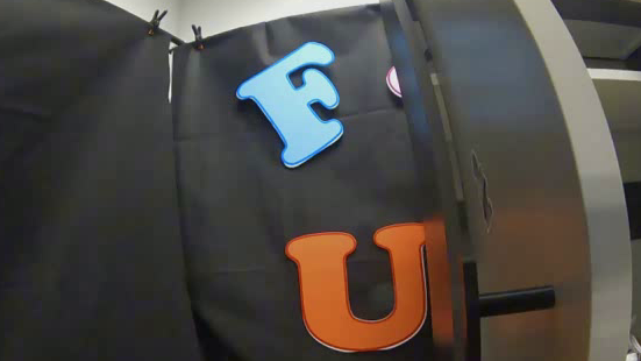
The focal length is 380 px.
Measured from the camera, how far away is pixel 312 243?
823 mm

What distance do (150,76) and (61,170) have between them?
1.279 feet

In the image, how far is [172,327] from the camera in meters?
0.721

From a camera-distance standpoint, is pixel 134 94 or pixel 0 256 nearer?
pixel 0 256

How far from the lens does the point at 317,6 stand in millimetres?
1373

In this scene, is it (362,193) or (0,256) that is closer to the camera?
(0,256)

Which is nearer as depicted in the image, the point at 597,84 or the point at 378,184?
the point at 597,84

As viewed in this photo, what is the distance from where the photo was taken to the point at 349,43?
92.5 centimetres

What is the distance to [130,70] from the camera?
80.4 cm

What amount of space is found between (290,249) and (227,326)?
0.260 m

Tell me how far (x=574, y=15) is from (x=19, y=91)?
93.9 cm

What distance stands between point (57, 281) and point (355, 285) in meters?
0.621

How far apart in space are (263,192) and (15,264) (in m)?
0.573

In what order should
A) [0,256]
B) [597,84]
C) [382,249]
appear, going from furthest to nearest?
[382,249] → [0,256] → [597,84]

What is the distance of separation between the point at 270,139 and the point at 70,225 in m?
0.512

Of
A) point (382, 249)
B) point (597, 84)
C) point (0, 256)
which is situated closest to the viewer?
point (597, 84)

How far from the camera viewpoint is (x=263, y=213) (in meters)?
0.858

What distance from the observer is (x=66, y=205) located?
23.32 inches

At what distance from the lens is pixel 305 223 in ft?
2.761

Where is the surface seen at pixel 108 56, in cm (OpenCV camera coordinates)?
(-49.2, -35.7, 74.0)

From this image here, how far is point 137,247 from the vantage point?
0.713m

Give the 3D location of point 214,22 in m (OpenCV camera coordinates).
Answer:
(-0.455, -0.809, 1.472)

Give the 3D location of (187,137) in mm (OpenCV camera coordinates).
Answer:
(-338, -133, 913)
